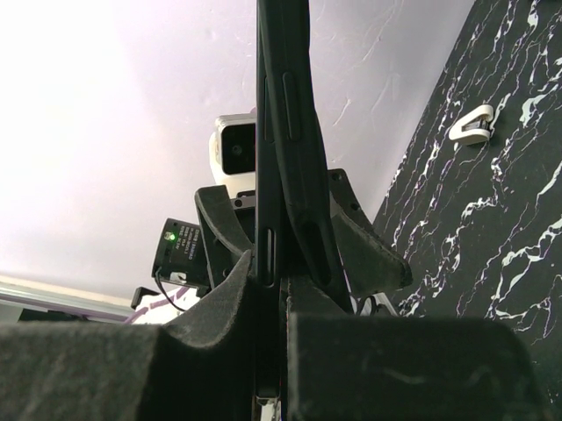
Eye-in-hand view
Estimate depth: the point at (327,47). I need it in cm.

The camera is 69.0 cm from the point at (327,47).

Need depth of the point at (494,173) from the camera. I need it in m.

Roughly 0.499 m.

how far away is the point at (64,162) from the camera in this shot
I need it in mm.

Looks like 720 mm.

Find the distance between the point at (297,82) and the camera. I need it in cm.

Approximately 10.4 cm.

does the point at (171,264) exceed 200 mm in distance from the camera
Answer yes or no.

Yes.

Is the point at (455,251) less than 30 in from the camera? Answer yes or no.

Yes.

